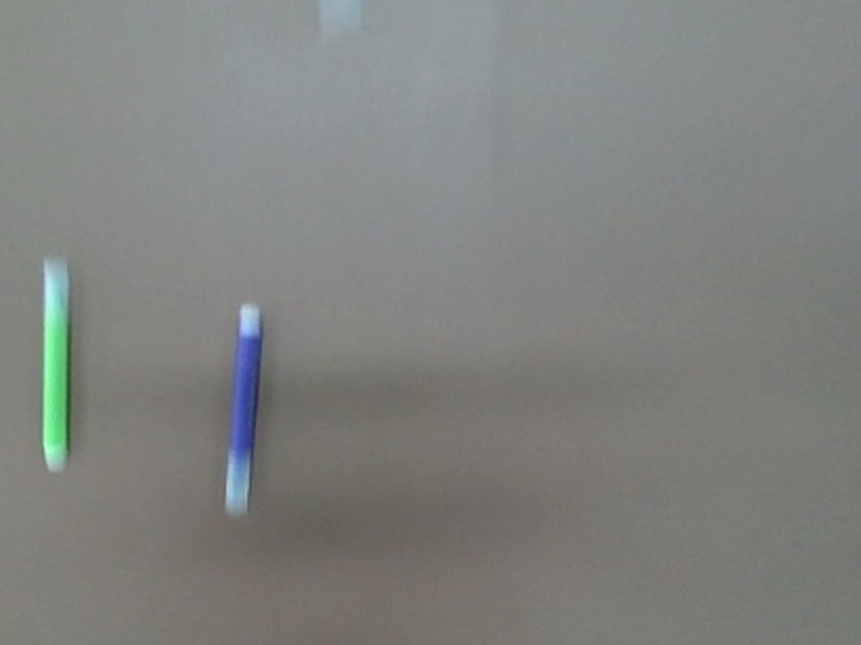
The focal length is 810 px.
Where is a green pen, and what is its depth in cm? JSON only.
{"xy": [55, 267], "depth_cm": 52.6}
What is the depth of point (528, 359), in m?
0.521
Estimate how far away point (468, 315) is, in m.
0.516
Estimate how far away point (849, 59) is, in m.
0.453
